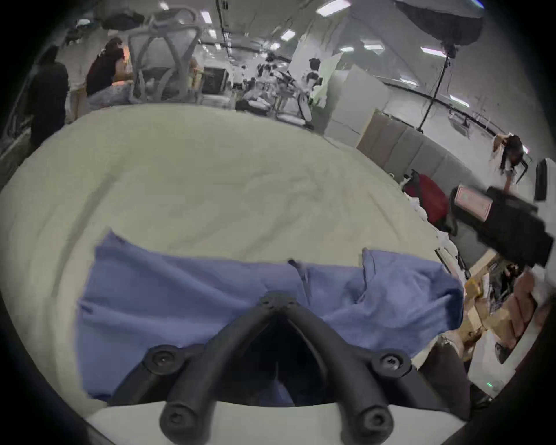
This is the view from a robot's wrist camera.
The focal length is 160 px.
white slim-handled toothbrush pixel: Not in frame.
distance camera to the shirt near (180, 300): 10.4 cm.
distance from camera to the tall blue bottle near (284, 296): No tall blue bottle in view.
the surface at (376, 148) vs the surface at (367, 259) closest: The surface at (367, 259).
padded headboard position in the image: No padded headboard visible.
